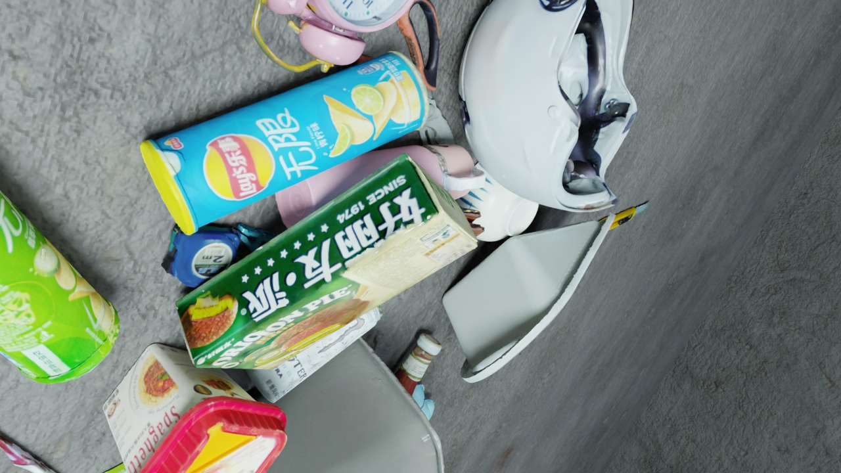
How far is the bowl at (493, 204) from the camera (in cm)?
75.5
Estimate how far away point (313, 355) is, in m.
0.60
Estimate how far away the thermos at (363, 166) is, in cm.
56.6
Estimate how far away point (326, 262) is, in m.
0.48
